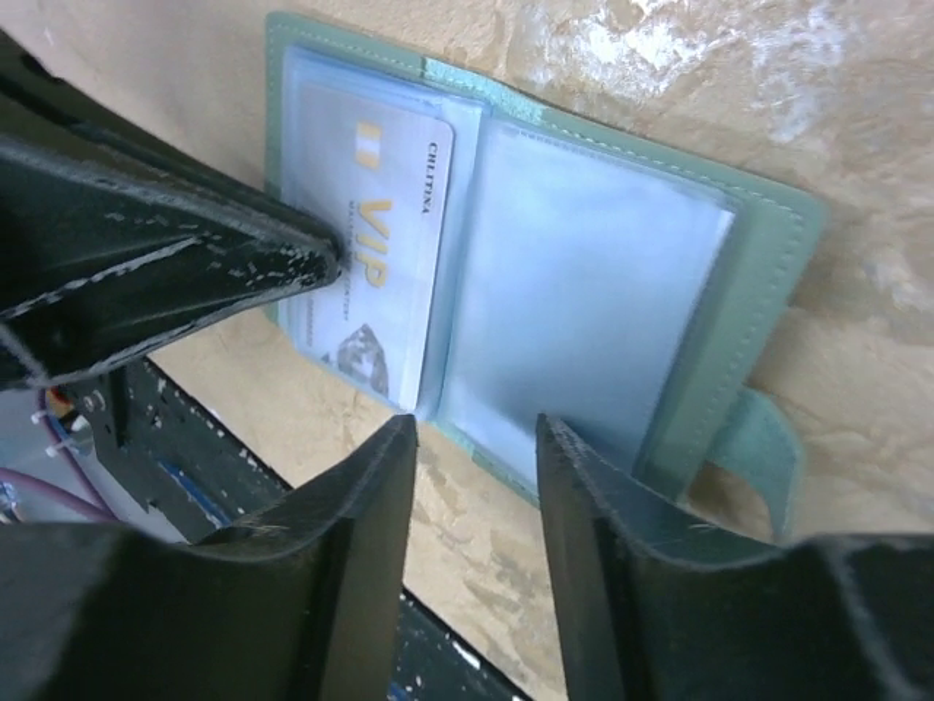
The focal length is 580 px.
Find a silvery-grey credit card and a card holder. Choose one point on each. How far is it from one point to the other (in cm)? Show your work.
Silvery-grey credit card: at (368, 167), depth ≈ 15.4 cm
Card holder: at (618, 270), depth ≈ 12.8 cm
Gap across the image ≈ 6.8 cm
Depth gap = 15.4 - 12.8 = 2.6 cm
Distance = √(gap across the image² + depth gap²) = √(6.8² + 2.6²) = 7.3 cm
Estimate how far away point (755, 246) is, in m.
0.113
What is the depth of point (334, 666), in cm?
7.0
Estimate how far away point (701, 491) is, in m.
0.141
